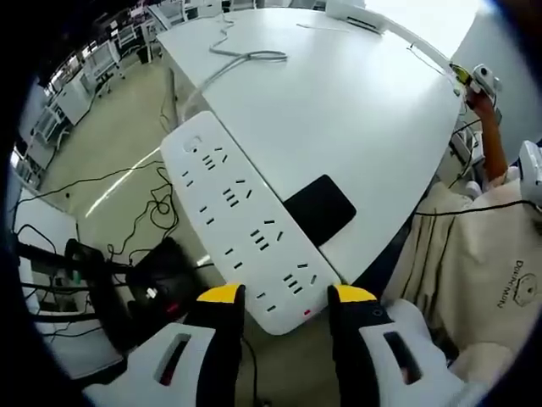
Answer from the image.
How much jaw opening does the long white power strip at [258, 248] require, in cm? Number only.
7.1
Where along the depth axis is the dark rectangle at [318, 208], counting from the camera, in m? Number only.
0.158
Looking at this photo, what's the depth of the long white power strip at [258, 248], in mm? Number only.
131
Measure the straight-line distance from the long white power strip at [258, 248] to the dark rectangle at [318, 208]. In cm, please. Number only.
6.5
